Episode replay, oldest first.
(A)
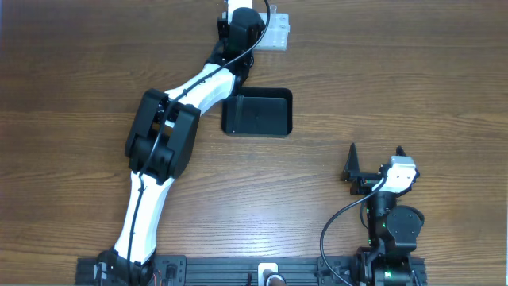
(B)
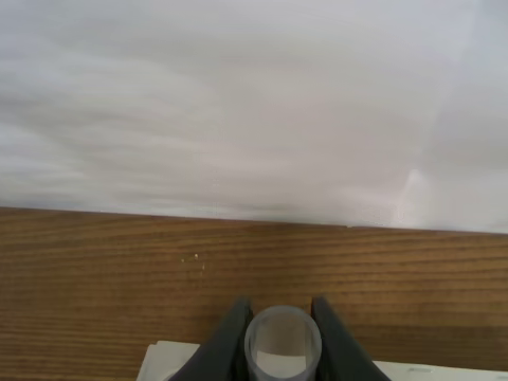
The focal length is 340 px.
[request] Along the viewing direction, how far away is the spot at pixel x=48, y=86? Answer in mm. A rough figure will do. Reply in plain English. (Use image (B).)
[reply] Relative to the camera, the spot at pixel x=48, y=86 sits at a depth of 226 mm.
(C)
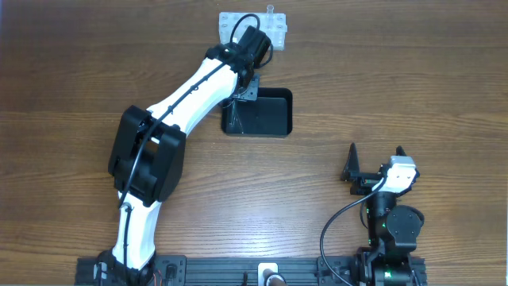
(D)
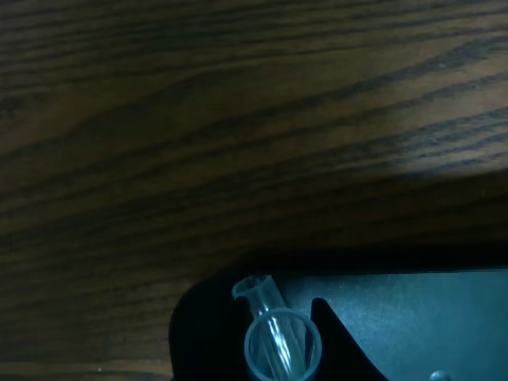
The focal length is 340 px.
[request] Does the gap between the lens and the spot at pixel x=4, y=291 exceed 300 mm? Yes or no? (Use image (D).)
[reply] No
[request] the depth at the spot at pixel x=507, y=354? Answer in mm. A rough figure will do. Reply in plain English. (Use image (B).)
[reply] The spot at pixel x=507, y=354 has a depth from the camera of 196 mm.
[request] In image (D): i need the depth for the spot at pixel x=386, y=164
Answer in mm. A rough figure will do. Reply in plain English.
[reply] The spot at pixel x=386, y=164 lies at roughly 129 mm from the camera.
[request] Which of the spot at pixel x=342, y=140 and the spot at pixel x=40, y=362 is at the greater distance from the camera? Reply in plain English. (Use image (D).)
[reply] From the camera's viewpoint, the farther of the spot at pixel x=342, y=140 and the spot at pixel x=40, y=362 is the spot at pixel x=40, y=362.
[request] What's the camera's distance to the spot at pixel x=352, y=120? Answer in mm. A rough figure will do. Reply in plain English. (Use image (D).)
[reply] In camera coordinates, the spot at pixel x=352, y=120 has a depth of 129 mm.
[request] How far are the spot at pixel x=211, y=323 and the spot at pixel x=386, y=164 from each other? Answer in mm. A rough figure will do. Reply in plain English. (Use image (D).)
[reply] The distance separating the spot at pixel x=211, y=323 and the spot at pixel x=386, y=164 is roughly 99 mm.
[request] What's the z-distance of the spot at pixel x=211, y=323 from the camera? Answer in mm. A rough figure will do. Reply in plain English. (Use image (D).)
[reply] The depth of the spot at pixel x=211, y=323 is 150 mm.
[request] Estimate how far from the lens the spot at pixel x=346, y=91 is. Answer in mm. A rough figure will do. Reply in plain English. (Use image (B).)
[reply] The camera is separated from the spot at pixel x=346, y=91 by 202 mm.
